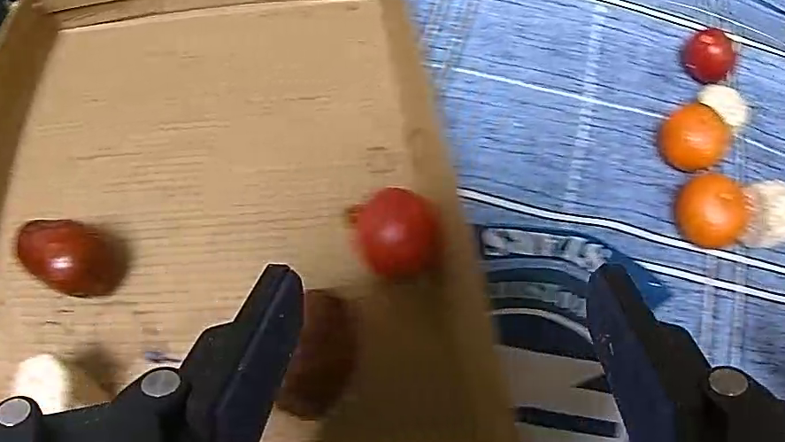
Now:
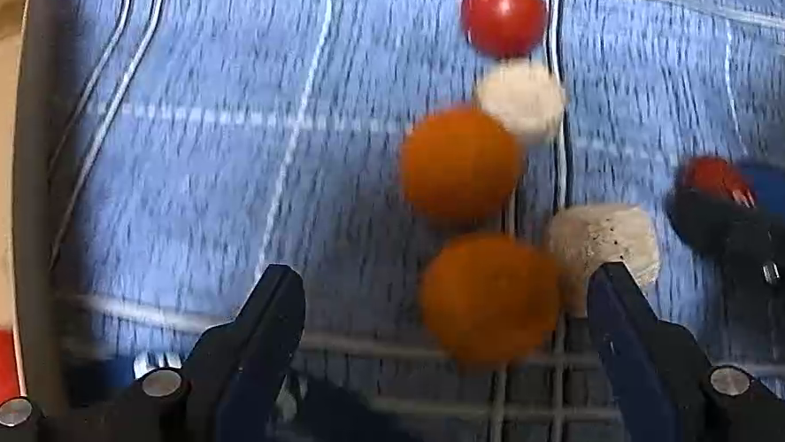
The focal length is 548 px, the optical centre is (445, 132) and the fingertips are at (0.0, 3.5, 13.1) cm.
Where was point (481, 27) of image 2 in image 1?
[699, 61]
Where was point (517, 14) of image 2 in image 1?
[724, 57]
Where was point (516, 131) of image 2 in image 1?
[729, 124]
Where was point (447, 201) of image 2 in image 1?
[691, 158]
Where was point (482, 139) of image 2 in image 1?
[715, 123]
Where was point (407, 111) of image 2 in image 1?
[653, 104]
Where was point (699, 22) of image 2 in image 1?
out of view
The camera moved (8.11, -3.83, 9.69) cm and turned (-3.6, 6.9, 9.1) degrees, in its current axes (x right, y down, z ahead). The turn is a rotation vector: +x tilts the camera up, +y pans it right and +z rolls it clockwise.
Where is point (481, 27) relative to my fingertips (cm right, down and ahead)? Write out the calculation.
Same point in image 1: (699, 61)
Lens distortion: too large to triangulate
Estimated depth ≈ 17.6 cm
Right of the camera = (x - centre x) × depth / focal length = (481 - 445) × 17.6 / 548 = 1.2 cm
Down from the camera = (y - centre y) × depth / focal length = (27 - 132) × 17.6 / 548 = -3.4 cm
Offset = (right, down, depth) - fingertips = (1.2, -3.4, 17.6) - (0.0, 3.5, 13.1) = (1.2, -6.9, 4.5) cm
Is that point where the fingertips would close? no
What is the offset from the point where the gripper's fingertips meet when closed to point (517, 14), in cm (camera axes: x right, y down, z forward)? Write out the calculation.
Same point in image 1: (724, 57)
Lens distortion: too large to triangulate
Estimated depth ≈ 17.3 cm
Right of the camera = (x - centre x) × depth / focal length = (517 - 445) × 17.3 / 548 = 2.3 cm
Down from the camera = (y - centre y) × depth / focal length = (14 - 132) × 17.3 / 548 = -3.7 cm
Offset = (right, down, depth) - fingertips = (2.3, -3.7, 17.3) - (0.0, 3.5, 13.1) = (2.3, -7.2, 4.2) cm
Is that point where the fingertips would close? no
